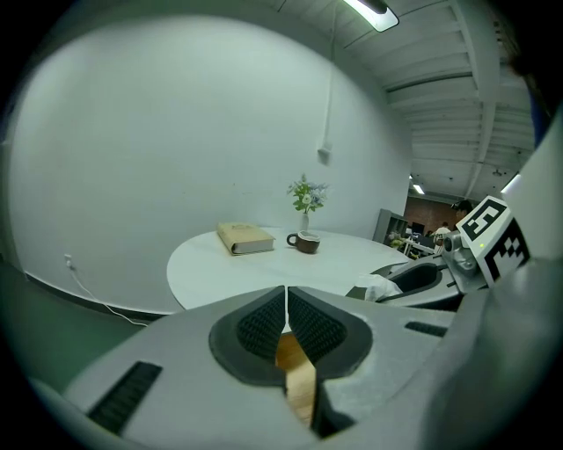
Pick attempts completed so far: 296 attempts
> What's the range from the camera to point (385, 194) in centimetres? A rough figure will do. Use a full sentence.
The camera depth at point (385, 194) is 134 centimetres.
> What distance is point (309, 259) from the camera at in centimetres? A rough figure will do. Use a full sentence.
The depth of point (309, 259) is 46 centimetres.
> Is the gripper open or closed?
Closed, or nearly so
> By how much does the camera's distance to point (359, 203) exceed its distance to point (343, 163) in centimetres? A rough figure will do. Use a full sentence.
Relative to point (343, 163), point (359, 203) is further back by 19 centimetres.
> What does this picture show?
A gripper points toward a white table holding a thick book, a dark mug and a vase of flowers, with a second device marked with black-and-white patterns on the right.
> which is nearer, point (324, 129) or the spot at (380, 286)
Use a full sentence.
Of point (324, 129) and the spot at (380, 286), the shallower in depth is the spot at (380, 286).
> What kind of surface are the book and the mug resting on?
They are resting on a white table with a rounded edge.
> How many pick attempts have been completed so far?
So far, 296 attempts have been completed.
